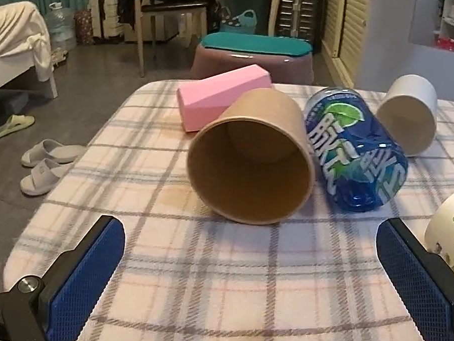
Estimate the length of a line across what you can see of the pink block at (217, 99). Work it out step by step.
True size ~ 10.3 cm
Edge pixels: (179, 109), (273, 85)
Apparent size = sqrt((273 - 179)**2 + (109 - 85)**2) = 97 px
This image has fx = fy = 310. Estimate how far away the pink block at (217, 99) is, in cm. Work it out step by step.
Depth = focal length * true size / apparent size = 310 * 10.3 / 97 = 32.9 cm
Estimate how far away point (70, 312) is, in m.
0.06
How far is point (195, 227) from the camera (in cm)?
22.1
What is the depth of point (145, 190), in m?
0.25
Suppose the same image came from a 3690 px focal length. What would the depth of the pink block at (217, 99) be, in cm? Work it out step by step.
Depth = focal length * true size / apparent size = 3690 * 10.3 / 97 = 391.8 cm
